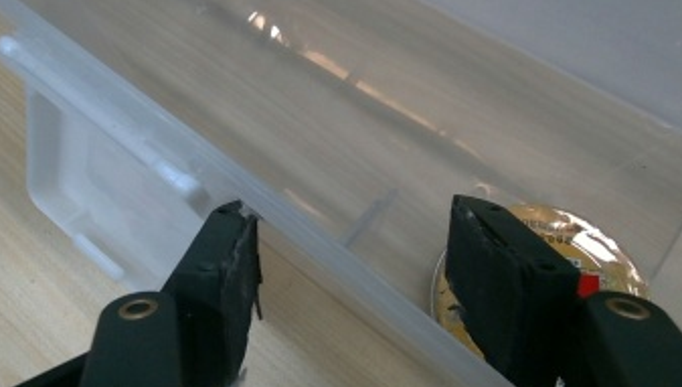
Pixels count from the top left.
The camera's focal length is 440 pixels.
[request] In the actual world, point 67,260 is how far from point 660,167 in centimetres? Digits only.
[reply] 25.5
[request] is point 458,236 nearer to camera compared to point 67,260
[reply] yep
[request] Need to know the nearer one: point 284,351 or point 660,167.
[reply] point 284,351
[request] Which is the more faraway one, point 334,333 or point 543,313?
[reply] point 334,333
